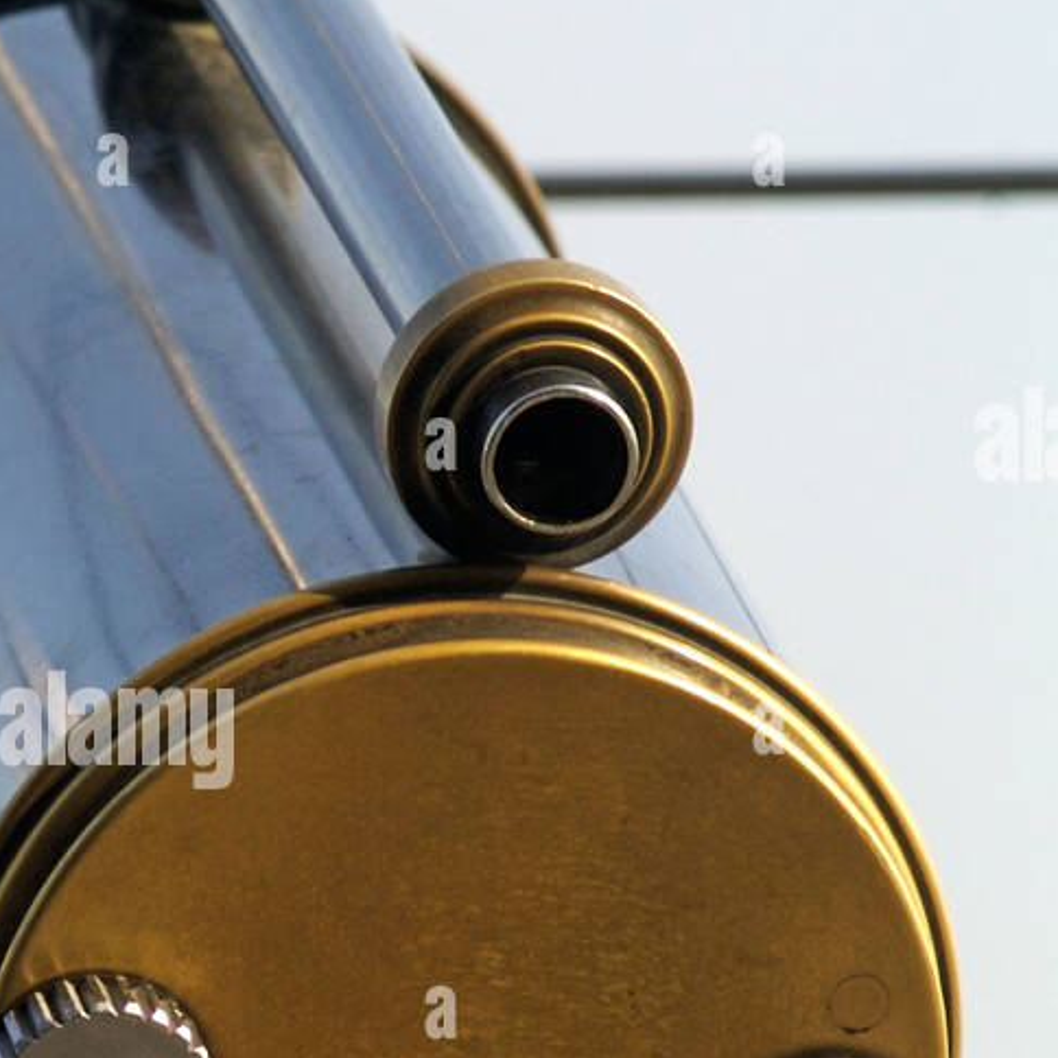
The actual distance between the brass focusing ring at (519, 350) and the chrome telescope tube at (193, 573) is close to 7.0 centimetres.
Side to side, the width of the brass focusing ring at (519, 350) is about 4.9 centimetres.
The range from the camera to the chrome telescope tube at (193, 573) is 86.4 centimetres.
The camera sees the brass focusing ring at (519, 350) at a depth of 82.8 centimetres.
